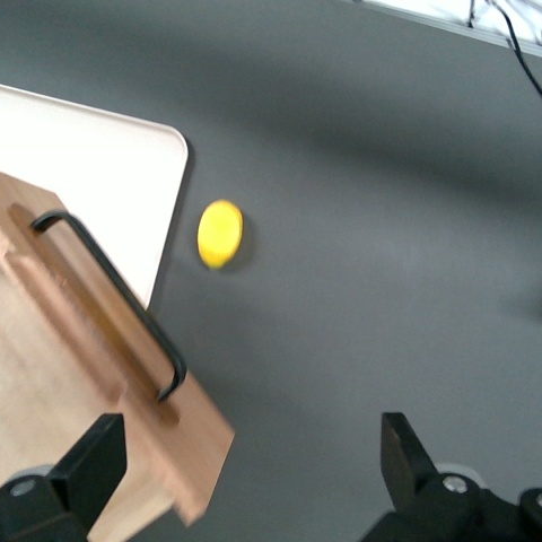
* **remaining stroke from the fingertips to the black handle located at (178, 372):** 3.7 inches
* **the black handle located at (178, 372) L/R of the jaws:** left
